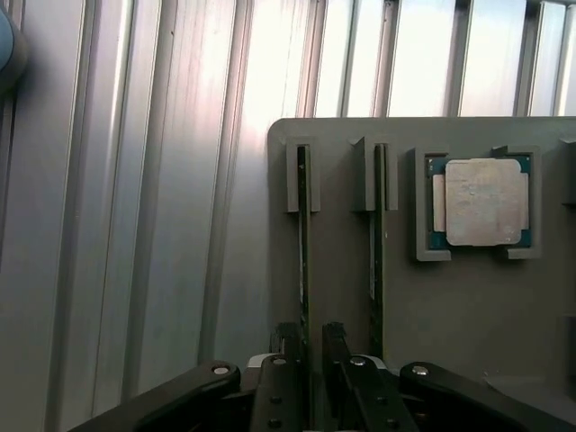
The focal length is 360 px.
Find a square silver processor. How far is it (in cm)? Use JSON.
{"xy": [487, 189], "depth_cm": 17.4}
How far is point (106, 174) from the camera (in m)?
0.190
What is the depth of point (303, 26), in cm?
19.3
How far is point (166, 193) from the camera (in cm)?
19.1
